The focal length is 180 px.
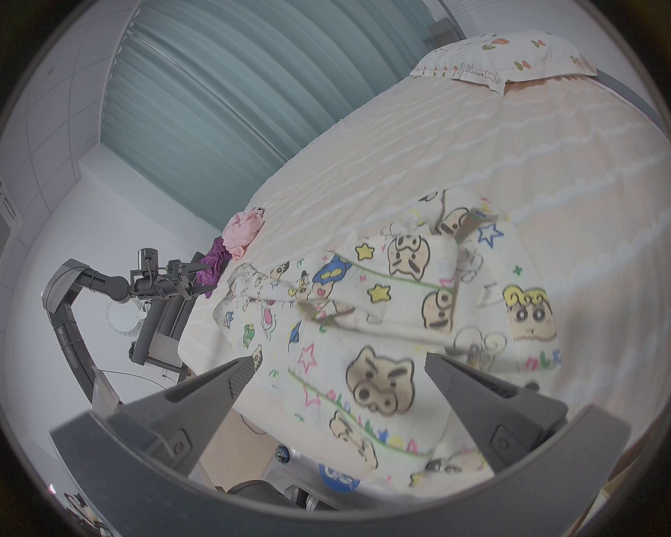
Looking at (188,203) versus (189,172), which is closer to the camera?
(189,172)

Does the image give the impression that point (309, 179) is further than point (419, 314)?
Yes

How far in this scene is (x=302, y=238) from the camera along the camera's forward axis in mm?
364

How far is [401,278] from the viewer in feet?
0.503

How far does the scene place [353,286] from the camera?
0.178m

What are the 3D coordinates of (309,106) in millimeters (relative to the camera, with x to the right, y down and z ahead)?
(-202, -1276, 1115)

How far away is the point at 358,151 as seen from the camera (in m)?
0.429

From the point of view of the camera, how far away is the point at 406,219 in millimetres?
177

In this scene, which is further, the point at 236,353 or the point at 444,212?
the point at 236,353

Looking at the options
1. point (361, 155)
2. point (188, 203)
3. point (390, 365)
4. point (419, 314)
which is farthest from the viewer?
point (188, 203)

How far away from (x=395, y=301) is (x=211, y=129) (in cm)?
210.4

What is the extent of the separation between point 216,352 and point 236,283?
0.188 metres

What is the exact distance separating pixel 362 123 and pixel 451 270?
743 millimetres

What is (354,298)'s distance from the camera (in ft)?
0.557

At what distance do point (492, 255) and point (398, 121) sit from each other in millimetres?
456

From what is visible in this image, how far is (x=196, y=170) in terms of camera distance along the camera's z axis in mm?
1578

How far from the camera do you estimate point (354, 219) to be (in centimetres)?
27.7

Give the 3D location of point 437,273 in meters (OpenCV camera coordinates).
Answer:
(0.074, 0.003, 0.120)

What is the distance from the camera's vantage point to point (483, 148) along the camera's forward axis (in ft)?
0.564

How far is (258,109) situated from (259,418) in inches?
73.31

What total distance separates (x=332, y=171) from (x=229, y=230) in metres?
0.474

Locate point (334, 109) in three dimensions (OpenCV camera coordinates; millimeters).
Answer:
(-4, -1245, 1129)

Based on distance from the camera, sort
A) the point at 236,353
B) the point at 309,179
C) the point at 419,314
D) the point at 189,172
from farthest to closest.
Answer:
the point at 189,172, the point at 309,179, the point at 236,353, the point at 419,314
